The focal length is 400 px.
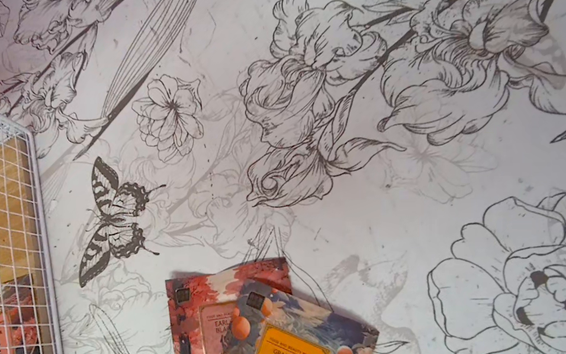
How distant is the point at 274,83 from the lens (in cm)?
27.8

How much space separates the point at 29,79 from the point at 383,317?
32.8 cm

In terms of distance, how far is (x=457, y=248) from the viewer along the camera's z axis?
23.2 centimetres

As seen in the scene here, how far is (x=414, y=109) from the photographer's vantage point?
0.257 meters

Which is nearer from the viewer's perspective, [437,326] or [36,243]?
[437,326]

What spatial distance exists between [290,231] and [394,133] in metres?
0.080

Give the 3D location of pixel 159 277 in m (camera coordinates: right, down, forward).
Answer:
(-0.084, 0.063, 0.256)

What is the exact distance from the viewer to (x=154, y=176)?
0.905 feet

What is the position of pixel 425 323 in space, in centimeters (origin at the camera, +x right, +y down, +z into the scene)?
(7.3, 7.3, 22.5)

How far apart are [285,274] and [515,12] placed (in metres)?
0.184

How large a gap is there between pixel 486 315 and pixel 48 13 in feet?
1.267

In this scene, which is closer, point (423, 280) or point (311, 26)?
point (423, 280)

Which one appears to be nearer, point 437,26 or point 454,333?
point 454,333

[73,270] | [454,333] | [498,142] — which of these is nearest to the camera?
[454,333]

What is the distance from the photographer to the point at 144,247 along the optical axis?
0.263 meters

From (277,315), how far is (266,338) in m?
0.014

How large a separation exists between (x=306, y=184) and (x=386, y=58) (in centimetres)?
8.5

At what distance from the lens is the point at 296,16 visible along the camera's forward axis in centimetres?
28.9

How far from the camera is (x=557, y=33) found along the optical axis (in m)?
0.255

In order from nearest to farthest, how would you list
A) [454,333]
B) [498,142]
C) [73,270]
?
[454,333], [498,142], [73,270]

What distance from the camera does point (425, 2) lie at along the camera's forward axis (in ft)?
0.899

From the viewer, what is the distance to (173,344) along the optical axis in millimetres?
235

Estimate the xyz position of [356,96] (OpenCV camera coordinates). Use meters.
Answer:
(0.041, -0.044, 0.265)
